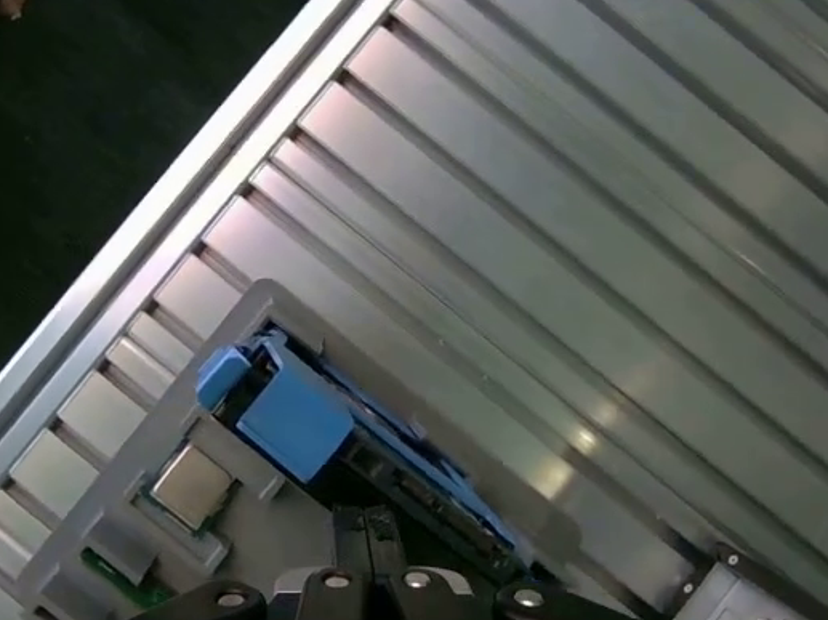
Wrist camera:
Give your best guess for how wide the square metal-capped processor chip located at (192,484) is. My estimate is 1.3in.
